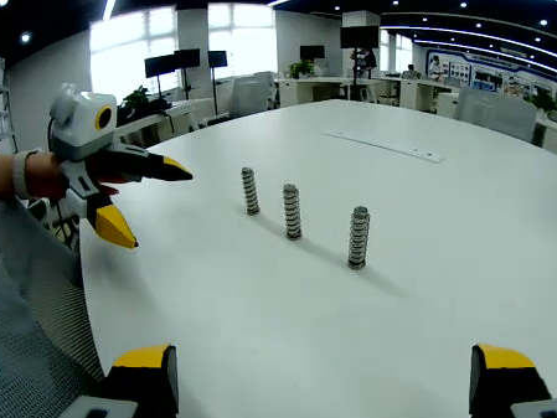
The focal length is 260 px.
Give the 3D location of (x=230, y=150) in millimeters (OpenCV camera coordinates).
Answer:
(-114, -134, 589)

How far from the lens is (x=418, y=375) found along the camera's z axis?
0.423 feet

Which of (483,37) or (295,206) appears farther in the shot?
(483,37)

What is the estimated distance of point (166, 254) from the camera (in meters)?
0.28

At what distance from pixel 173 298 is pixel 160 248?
8.8cm

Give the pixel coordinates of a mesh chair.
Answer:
(10, 331)

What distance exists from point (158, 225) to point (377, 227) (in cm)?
28.7

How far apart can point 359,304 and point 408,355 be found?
0.06m

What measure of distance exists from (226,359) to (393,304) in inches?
5.42

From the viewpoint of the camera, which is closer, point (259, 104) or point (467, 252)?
point (467, 252)

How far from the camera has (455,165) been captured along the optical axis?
420mm

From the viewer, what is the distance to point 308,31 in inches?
202.87

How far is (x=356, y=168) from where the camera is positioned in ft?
1.42

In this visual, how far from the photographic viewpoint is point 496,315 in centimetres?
14.8

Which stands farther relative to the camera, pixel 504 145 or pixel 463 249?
pixel 504 145

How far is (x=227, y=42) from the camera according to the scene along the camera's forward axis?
4.36 m

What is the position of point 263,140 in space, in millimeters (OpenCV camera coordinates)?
(-40, -167, 629)

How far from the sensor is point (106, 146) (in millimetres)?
265
